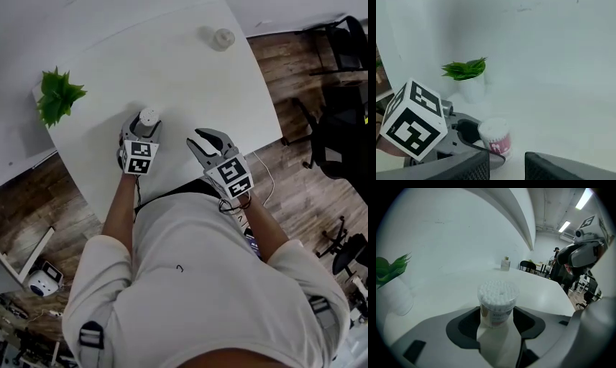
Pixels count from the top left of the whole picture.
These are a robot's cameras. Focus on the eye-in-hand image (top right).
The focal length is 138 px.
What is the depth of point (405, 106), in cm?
13.5
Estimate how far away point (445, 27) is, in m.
0.632
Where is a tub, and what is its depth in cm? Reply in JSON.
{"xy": [496, 135], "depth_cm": 22.1}
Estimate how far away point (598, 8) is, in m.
0.334
